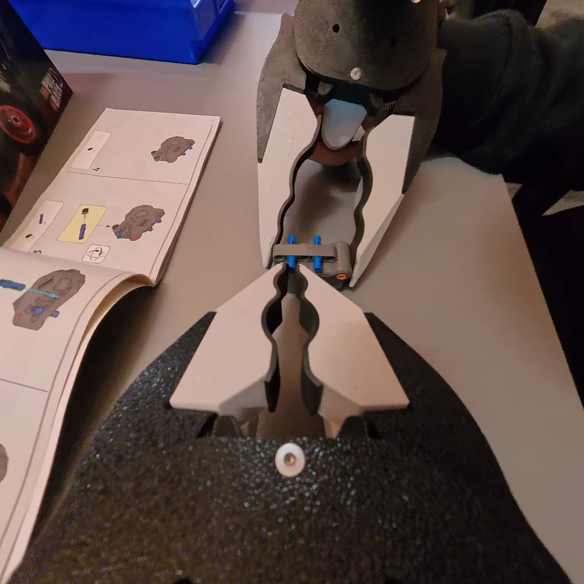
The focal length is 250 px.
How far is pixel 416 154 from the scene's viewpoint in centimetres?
14.0

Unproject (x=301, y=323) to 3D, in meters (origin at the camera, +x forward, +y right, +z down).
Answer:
(0.112, 0.004, 0.015)

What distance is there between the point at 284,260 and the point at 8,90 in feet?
0.948

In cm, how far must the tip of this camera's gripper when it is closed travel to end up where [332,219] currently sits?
8.2

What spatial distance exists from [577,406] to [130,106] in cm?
46.4

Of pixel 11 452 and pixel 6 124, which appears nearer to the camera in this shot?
pixel 11 452

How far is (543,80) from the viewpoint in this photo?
0.187 m

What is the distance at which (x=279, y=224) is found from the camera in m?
0.152

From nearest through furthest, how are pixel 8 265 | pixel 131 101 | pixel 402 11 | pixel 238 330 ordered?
pixel 238 330 → pixel 402 11 → pixel 8 265 → pixel 131 101

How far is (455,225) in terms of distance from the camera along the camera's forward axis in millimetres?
209

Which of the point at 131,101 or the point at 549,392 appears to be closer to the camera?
the point at 549,392

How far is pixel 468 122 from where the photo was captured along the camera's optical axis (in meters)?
0.208

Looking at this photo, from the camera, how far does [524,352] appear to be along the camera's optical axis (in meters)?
0.166

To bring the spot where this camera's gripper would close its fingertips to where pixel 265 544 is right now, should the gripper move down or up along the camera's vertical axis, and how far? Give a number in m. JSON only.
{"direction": "down", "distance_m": 0.056}

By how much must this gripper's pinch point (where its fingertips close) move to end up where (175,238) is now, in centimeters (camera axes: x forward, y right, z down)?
(4.5, -9.4, -2.9)

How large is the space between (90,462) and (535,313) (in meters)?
0.254

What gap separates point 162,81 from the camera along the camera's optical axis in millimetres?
289

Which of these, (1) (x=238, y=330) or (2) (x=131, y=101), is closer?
(1) (x=238, y=330)

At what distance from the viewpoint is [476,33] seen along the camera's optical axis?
0.570ft

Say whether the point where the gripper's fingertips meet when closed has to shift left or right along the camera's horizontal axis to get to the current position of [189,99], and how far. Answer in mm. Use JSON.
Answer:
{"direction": "left", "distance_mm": 116}

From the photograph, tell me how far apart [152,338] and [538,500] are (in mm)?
246

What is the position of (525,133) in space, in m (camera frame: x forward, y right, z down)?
(0.206, 0.196, -0.133)

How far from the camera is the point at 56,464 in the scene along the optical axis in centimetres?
13.7

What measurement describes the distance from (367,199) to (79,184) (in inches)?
9.86

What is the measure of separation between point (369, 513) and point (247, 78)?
0.393 meters

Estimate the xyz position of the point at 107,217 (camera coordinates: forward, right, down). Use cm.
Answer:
(20.6, -15.5, -6.3)

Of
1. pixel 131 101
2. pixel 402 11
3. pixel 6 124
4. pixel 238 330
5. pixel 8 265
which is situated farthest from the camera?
pixel 131 101
